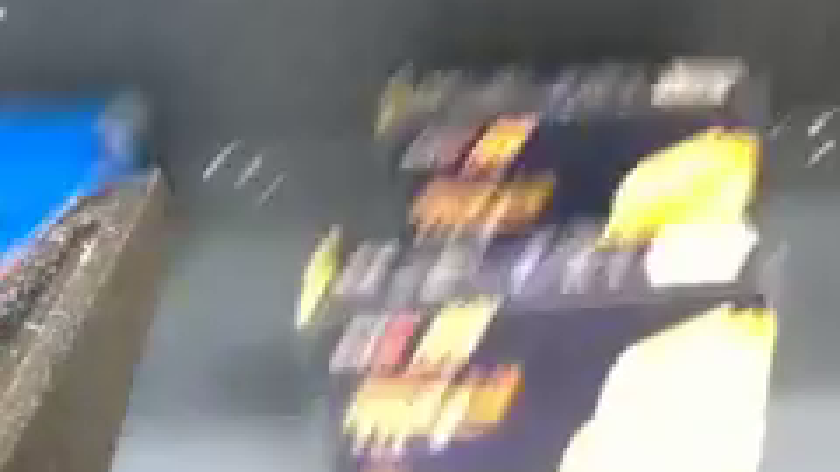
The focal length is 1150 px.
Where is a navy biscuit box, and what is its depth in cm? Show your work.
Pixel: (614, 145)
Endpoints: (395, 162), (758, 141)
Size in pixels = √((758 − 395)² + (162 − 141)²) = 364 px
True size ≈ 15.9 cm
Depth = focal length × true size ÷ size in pixels = 1150 × 15.9 ÷ 364 = 50.2 cm
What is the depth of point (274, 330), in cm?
52.1
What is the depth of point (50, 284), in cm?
10.3
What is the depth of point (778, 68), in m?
0.632
